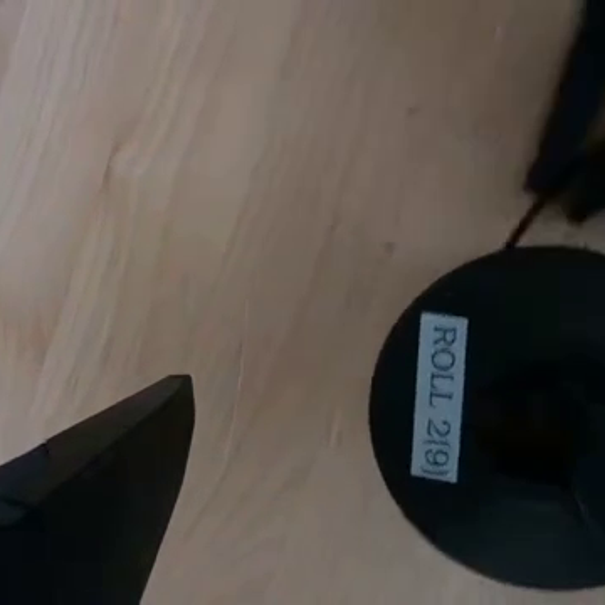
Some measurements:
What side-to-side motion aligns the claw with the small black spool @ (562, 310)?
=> Right: 3.7 centimeters
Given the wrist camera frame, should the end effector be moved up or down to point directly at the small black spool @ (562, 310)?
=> Up
